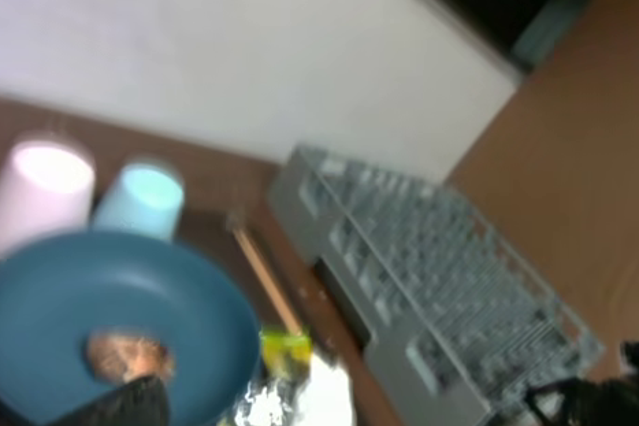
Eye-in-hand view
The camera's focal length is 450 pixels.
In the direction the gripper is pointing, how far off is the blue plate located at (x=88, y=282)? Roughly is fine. 10 in.
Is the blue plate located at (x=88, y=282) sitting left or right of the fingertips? Left.
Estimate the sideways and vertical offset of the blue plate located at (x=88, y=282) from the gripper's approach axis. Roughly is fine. Left by 10 in and down by 5 in.
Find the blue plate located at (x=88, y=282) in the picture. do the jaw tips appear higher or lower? Lower.
